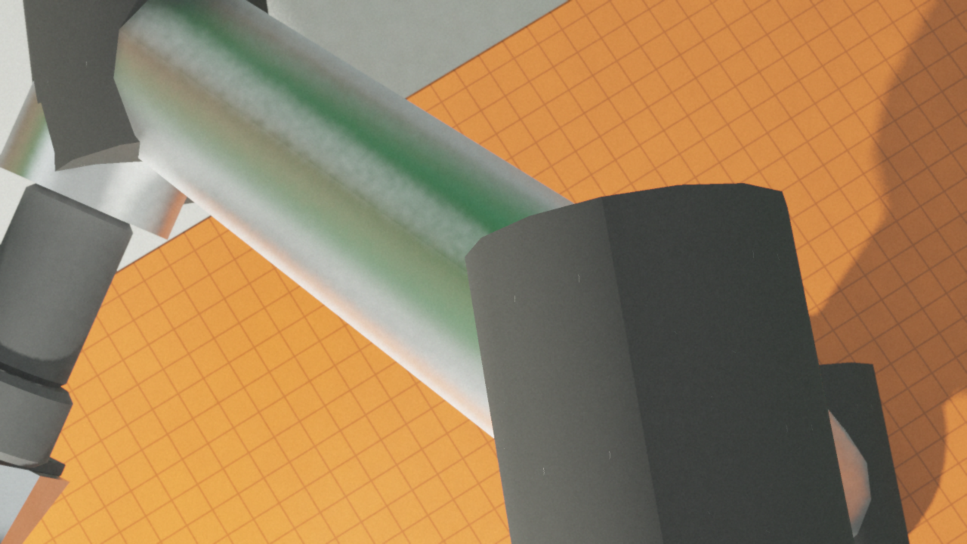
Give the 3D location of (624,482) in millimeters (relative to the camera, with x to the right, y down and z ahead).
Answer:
(39, 58, 565)

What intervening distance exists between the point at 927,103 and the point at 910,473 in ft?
0.708

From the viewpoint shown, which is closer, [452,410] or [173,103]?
[173,103]

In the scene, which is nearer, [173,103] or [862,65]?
[173,103]

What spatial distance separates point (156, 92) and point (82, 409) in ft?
1.346

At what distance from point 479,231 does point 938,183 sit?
592 mm

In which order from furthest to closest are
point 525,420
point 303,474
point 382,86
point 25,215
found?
1. point 303,474
2. point 25,215
3. point 382,86
4. point 525,420

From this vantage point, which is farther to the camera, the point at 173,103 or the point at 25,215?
the point at 25,215

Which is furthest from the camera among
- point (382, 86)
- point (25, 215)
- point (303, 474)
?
point (303, 474)

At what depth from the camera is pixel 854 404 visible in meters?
0.966

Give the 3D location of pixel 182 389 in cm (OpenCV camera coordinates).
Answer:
(-16.9, 6.6, 114.5)

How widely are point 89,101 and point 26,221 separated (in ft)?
0.205

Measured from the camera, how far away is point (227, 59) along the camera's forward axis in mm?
755

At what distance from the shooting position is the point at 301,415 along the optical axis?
1141mm

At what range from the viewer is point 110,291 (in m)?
1.157

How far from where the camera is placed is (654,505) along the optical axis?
0.560m

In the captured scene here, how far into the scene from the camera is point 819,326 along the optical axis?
1.151 metres

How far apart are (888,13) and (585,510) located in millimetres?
692

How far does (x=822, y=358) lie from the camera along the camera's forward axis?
114.7cm

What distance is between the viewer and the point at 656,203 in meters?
0.579

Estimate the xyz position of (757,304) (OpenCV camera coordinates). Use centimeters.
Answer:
(7.8, 0.9, 58.1)

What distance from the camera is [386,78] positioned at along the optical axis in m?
1.990

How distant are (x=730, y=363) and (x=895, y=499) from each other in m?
0.428
